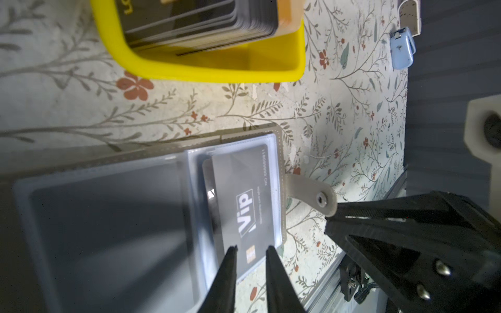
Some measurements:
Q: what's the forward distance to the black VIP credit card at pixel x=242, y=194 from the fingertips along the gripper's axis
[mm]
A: Around 38mm.
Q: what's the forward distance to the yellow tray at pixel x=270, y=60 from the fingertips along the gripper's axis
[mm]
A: Around 63mm.
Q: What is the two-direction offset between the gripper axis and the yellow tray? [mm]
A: 14mm right; 89mm up.
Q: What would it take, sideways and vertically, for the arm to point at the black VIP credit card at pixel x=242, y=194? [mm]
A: 4mm left; 10mm up.
